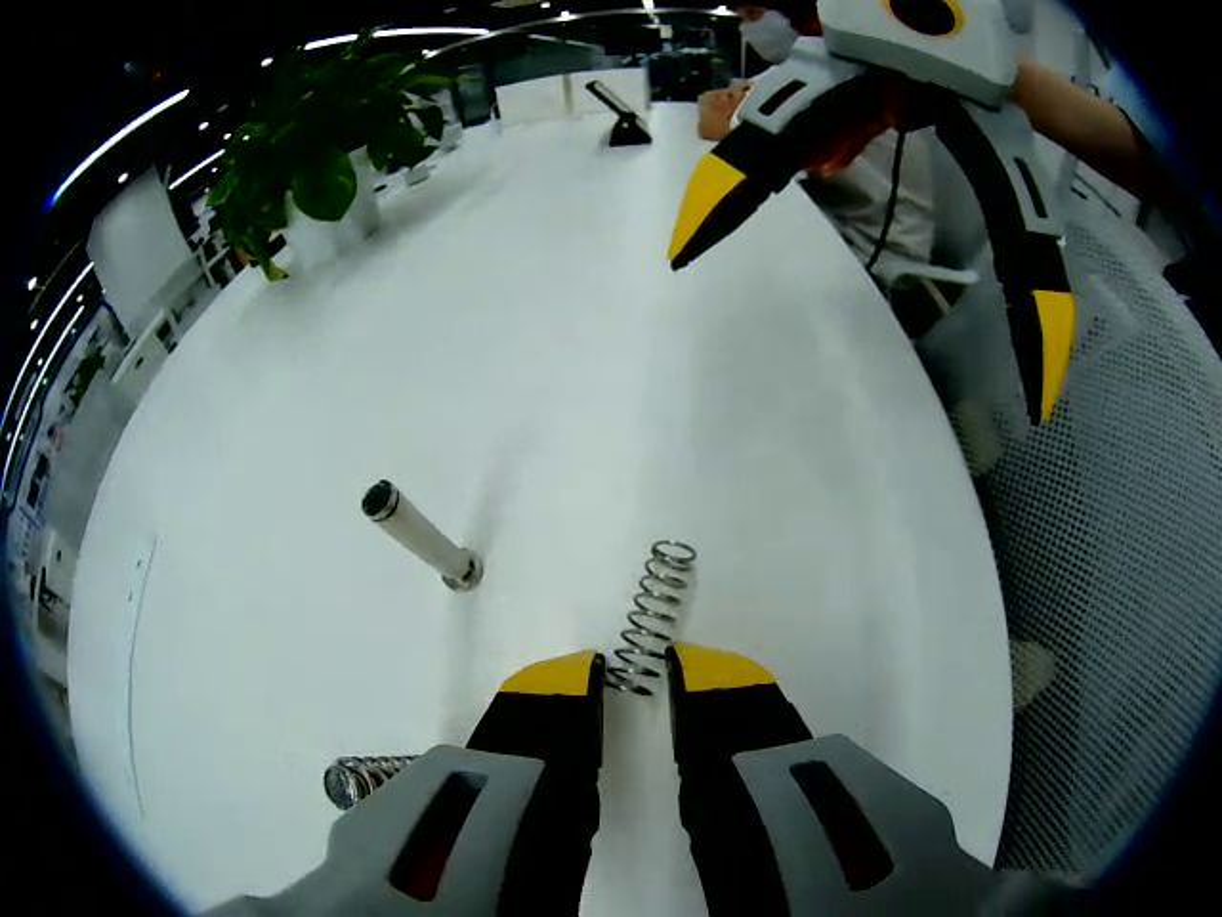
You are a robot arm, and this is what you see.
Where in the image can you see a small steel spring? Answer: x=650, y=608
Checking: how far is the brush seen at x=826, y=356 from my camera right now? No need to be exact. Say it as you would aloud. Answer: no brush in this image
